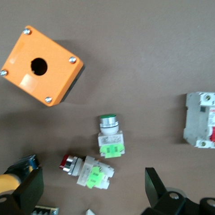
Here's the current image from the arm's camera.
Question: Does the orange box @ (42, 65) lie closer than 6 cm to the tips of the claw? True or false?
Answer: false

